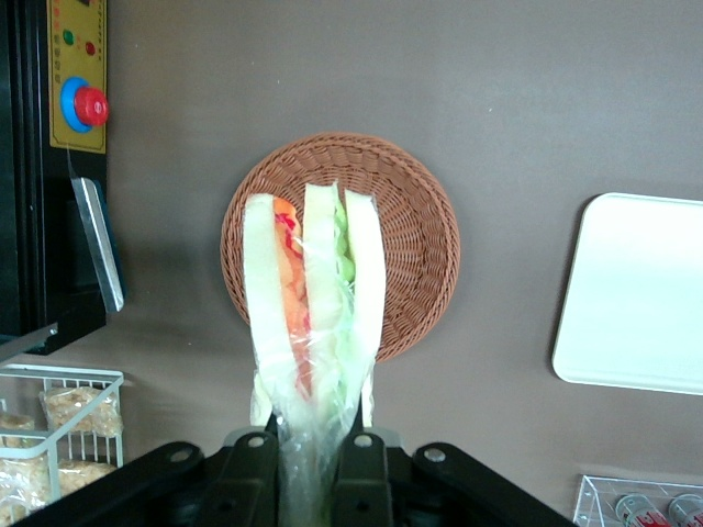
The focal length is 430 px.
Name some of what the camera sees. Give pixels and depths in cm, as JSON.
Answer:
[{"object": "red button", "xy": [84, 103], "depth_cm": 45.7}, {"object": "sandwich", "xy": [313, 295], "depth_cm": 14.6}, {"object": "cream-beige tray", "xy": [637, 295], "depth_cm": 57.2}, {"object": "reddish-brown wicker basket", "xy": [423, 226], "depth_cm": 54.4}]

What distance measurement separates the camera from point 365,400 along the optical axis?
152 mm

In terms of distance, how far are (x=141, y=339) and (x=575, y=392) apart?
2.057 feet

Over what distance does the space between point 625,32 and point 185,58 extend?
0.533 m

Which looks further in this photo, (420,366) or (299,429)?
(420,366)

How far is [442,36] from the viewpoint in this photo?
51.0cm

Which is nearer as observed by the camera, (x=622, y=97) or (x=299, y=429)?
(x=299, y=429)

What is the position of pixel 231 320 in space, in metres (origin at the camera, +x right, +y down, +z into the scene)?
(-0.173, 0.071, 0.598)

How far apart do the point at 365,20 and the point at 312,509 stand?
0.539m

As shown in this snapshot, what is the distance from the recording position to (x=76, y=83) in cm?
46.0

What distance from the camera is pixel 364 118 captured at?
534 mm

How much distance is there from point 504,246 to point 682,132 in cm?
25.4

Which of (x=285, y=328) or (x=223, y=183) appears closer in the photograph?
(x=285, y=328)

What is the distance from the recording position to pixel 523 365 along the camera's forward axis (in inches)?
23.65

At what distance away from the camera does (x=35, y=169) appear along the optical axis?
1.394 feet

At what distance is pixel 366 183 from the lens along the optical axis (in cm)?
53.9

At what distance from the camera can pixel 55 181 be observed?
45.1 cm

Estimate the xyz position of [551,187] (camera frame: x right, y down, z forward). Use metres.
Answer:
(0.254, -0.106, 0.545)
